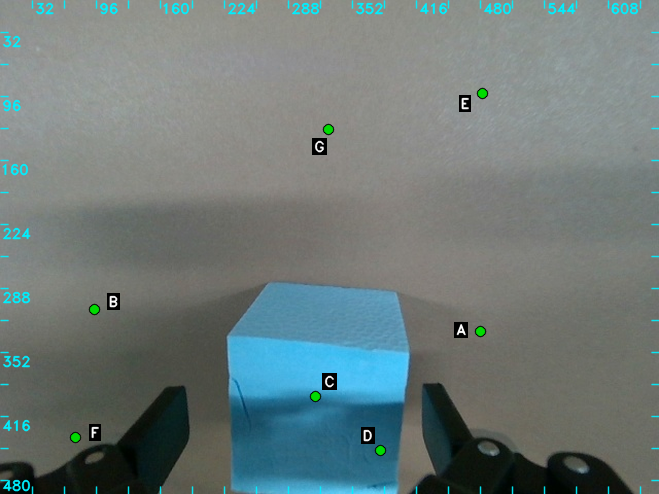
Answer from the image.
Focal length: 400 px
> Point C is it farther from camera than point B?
No
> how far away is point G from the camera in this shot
16.6 centimetres
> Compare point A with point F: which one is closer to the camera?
Point A
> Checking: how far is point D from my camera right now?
13.0 centimetres
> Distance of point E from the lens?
15.9 centimetres
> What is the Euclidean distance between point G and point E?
6.3 centimetres
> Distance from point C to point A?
9.0 centimetres
